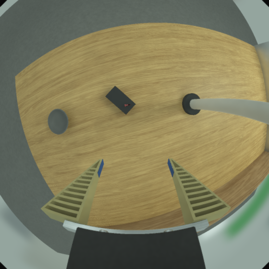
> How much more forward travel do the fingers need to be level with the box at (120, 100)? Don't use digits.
thirty centimetres
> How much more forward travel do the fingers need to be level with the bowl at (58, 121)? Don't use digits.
twenty-seven centimetres
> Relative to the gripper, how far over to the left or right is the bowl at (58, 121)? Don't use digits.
left by thirty centimetres
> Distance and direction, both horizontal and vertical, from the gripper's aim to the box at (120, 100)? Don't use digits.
left by five centimetres; up by two centimetres
